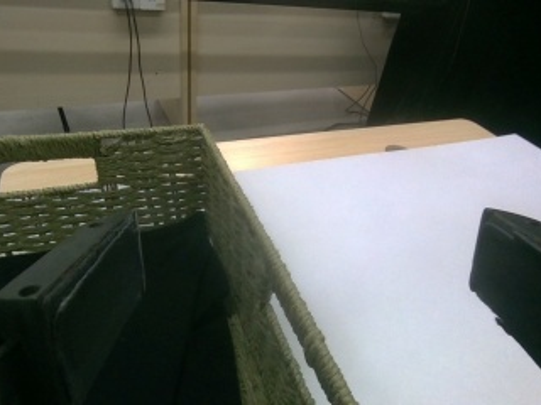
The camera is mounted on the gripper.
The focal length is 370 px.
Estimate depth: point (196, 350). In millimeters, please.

257mm.

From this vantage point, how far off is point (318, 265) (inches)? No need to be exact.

14in.

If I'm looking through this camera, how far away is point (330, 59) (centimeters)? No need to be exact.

171cm.

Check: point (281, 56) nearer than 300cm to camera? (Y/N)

Y.

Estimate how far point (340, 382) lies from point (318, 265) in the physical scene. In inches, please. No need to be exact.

8in.

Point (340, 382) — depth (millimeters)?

151mm.

